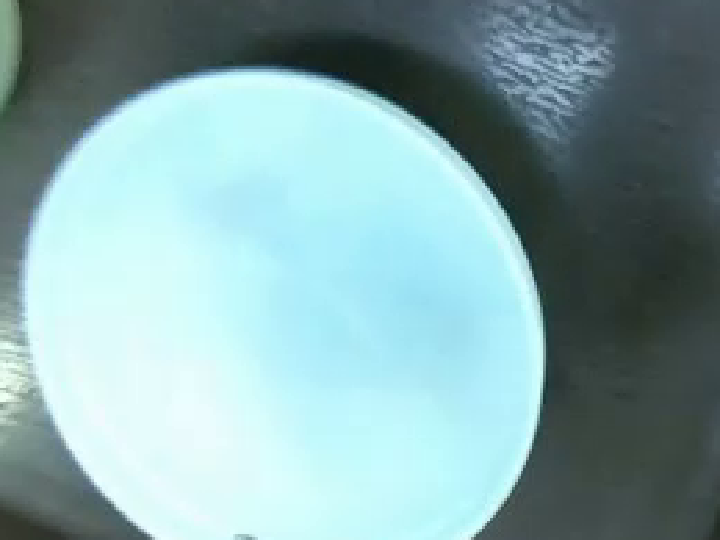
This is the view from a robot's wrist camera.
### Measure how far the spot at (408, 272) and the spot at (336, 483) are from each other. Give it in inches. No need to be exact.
2

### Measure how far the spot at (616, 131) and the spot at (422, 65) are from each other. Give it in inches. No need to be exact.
2

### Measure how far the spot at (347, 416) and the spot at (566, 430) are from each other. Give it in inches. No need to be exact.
3

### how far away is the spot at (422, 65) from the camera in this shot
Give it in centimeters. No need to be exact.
23

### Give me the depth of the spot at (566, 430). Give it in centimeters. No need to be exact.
25

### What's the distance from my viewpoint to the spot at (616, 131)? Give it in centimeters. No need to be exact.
22

